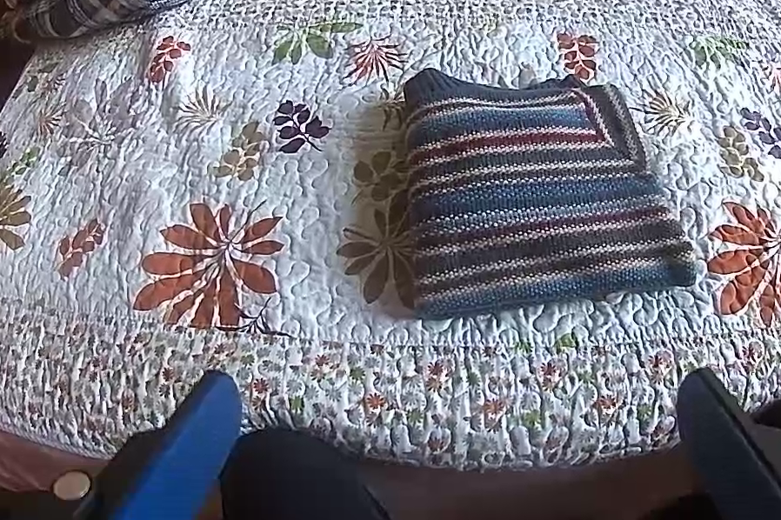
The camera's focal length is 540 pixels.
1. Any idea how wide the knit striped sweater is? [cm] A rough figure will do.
24cm
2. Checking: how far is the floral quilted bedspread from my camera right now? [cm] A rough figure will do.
56cm
